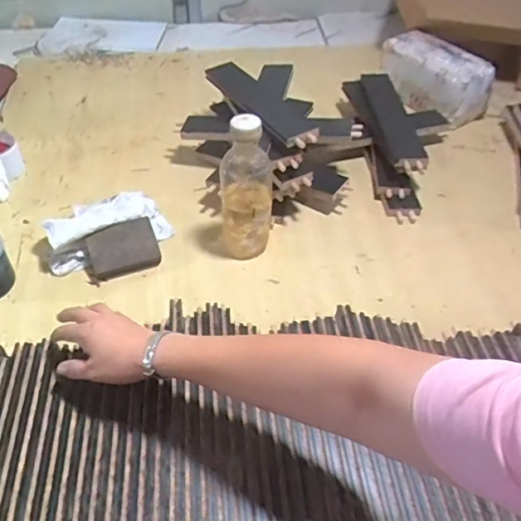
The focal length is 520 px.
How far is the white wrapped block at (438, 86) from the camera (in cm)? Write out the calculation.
Endpoints: (381, 49), (489, 99)
Physical size ≈ 24.5 cm
Apparent size = √((489 - 381)² + (99 - 49)²) = 119 px
Depth = focal length × physical size / apparent size = 520 × 24.5 / 119 = 107.1 cm
